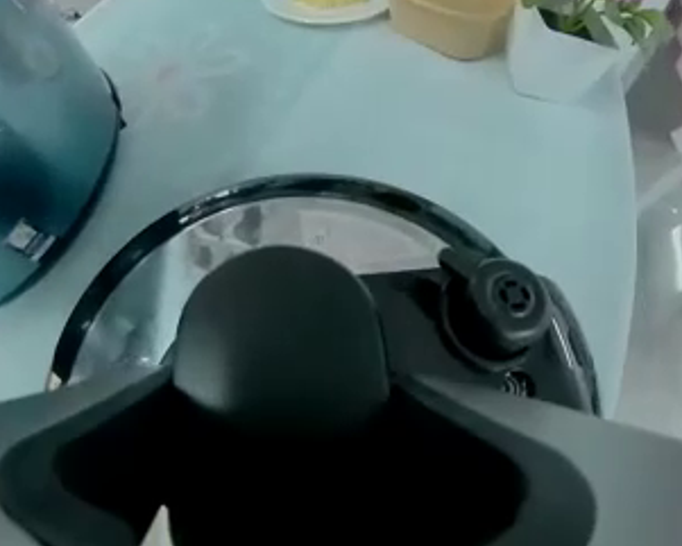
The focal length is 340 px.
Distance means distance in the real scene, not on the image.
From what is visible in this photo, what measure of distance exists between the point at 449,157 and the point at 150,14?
0.381 meters

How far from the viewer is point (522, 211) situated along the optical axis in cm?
22.1

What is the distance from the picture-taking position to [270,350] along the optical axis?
96 millimetres

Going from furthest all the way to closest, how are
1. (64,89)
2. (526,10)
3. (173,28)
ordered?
(173,28)
(526,10)
(64,89)

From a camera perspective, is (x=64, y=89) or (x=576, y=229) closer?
(x=64, y=89)

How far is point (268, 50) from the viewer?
267 millimetres

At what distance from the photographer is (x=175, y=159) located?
9.11 inches

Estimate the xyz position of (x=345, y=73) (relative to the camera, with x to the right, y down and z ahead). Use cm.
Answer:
(0.7, -16.6, 25.7)

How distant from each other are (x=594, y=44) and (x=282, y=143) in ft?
0.778

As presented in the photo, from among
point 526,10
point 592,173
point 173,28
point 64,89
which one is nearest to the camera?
point 64,89

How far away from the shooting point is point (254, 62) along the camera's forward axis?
0.262 metres

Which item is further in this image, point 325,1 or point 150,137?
point 325,1

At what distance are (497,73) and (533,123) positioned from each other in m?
0.059

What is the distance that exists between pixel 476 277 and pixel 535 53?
205mm

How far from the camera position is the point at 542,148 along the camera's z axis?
0.235 meters

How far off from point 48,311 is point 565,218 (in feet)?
1.211

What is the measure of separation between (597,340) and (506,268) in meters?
0.124

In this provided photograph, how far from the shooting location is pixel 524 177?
0.228 metres

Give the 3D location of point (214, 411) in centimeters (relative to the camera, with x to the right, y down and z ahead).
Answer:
(-3.3, 3.9, 8.8)

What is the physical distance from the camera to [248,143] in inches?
9.27

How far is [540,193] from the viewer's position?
224 millimetres

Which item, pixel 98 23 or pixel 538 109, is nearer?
pixel 538 109

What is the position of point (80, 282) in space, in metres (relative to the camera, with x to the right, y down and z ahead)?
(-0.182, 0.013, 0.203)
